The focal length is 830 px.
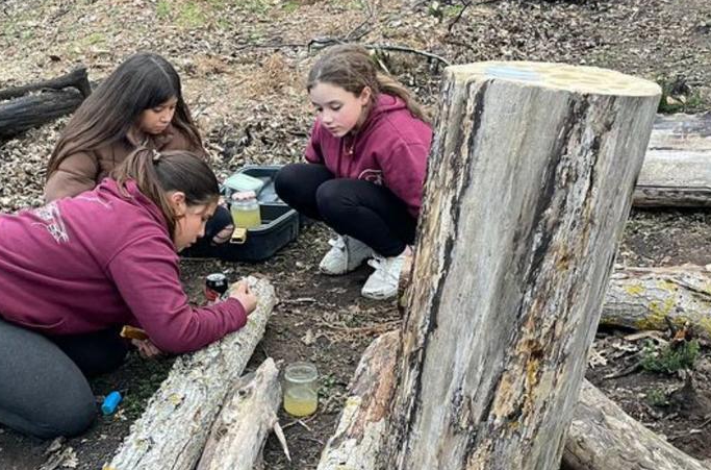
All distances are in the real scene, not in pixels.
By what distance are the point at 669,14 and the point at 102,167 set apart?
21.8 ft

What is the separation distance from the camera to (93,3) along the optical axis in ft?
31.1

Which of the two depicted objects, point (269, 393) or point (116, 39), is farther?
point (116, 39)

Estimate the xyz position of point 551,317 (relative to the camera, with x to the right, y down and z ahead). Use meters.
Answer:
(0.51, 0.22, 2.20)

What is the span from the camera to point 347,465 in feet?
8.93

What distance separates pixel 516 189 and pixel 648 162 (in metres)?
3.33

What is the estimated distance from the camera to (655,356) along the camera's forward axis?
3.59 m

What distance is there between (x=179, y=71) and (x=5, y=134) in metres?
1.84

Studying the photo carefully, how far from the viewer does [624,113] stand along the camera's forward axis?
2.06m

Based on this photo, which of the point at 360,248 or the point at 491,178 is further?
the point at 360,248

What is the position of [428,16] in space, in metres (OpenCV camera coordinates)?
(0.74, -2.25, 8.90)

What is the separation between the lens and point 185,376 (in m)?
3.30

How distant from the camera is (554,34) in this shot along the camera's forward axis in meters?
8.71

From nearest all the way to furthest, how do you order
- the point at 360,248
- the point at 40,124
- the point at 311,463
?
the point at 311,463
the point at 360,248
the point at 40,124

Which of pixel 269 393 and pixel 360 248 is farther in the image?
pixel 360 248

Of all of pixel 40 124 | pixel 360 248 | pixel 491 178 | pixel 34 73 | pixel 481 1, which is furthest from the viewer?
pixel 481 1

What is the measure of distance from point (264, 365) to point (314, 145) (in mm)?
1558

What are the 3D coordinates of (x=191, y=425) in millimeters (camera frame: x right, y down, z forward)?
(-617, 714, 3040)

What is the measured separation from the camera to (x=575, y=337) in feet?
7.40

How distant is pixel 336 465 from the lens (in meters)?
2.73

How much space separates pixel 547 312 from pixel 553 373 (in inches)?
7.4

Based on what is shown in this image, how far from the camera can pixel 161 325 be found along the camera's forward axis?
320 centimetres

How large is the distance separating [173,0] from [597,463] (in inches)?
307
